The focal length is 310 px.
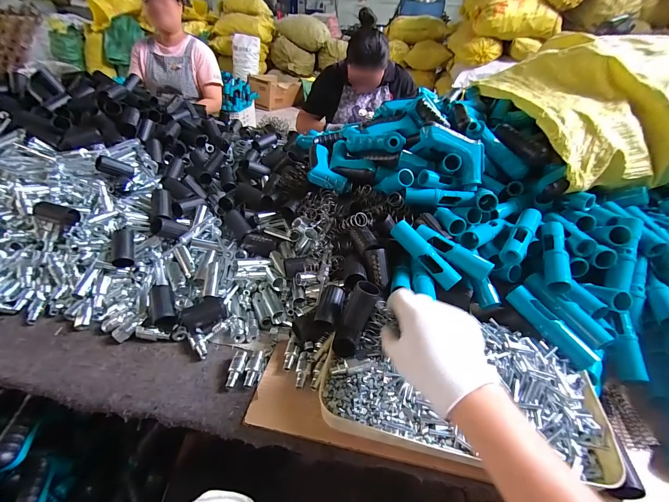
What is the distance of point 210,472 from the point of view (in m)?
0.577

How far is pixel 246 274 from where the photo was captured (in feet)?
1.756

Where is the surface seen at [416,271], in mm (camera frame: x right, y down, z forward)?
(123, 31, 462)

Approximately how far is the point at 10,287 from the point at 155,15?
5.267 ft

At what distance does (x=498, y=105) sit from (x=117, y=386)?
0.860m

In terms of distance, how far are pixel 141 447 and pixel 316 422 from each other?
338mm

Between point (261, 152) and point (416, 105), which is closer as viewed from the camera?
point (416, 105)

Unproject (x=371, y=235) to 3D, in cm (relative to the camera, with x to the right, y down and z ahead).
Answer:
(5.9, -2.4, 49.3)

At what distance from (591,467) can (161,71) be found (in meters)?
2.111

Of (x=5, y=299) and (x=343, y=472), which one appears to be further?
(x=343, y=472)

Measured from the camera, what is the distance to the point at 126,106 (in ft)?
2.444

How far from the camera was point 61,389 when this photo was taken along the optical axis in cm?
40.8

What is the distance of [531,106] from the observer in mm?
573

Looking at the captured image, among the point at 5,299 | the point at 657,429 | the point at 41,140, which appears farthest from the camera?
the point at 41,140

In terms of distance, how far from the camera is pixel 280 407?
395 millimetres

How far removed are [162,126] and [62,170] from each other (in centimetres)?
24.3

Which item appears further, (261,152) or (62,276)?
(261,152)

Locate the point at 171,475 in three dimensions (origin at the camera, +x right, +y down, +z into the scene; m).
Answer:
(-0.283, 0.391, 0.533)

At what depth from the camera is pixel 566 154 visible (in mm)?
512

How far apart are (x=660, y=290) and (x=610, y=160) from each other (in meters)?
0.218

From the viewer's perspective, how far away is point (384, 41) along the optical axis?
122.7cm

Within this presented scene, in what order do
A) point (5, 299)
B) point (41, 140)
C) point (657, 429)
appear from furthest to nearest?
point (41, 140) > point (5, 299) > point (657, 429)

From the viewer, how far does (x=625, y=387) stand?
442 millimetres
